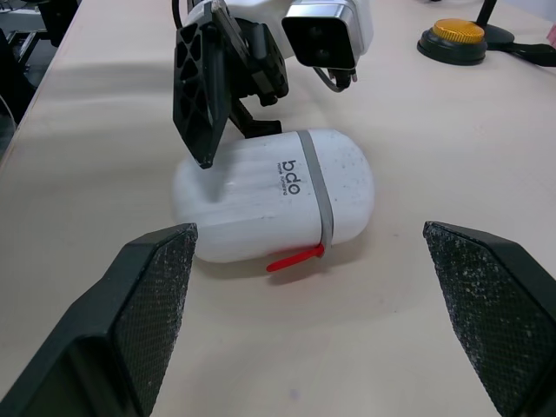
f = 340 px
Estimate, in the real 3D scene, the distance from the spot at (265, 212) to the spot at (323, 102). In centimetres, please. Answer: 18.9
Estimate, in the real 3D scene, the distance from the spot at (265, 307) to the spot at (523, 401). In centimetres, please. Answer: 12.7
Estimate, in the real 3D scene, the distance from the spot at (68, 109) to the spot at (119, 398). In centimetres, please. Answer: 31.2
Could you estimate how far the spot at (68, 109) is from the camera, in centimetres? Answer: 30.1
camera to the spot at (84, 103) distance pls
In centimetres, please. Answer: 30.9
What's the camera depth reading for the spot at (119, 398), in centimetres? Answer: 6.4
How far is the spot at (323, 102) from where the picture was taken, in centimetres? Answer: 32.1
